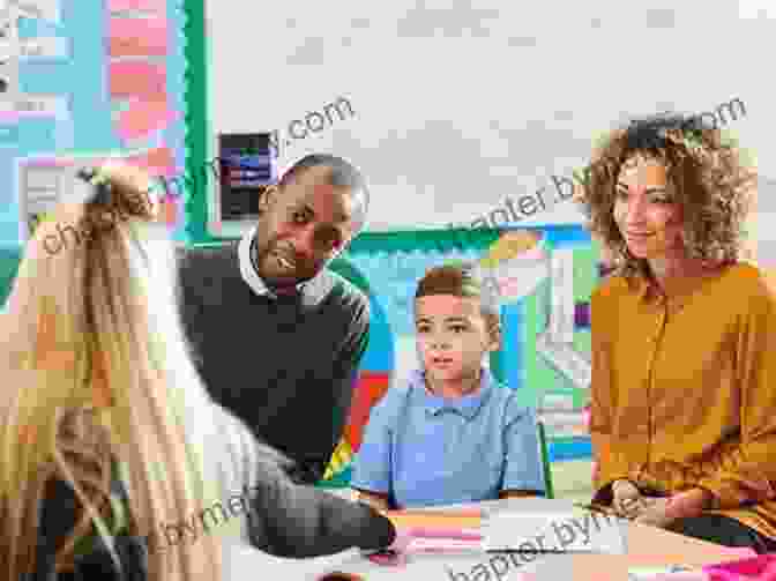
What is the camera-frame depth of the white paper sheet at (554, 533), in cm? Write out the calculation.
Edge pixels: (482, 529), (627, 531)
Real size across the line of sight ≈ 26.1 cm
Size in the image = sqrt((627 - 482)^2 + (531 - 529)^2) = 145 px
Focal length ≈ 1220 px
Depth = focal length * real size / size in the image = 1220 * 26.1 / 145 = 219.6 cm
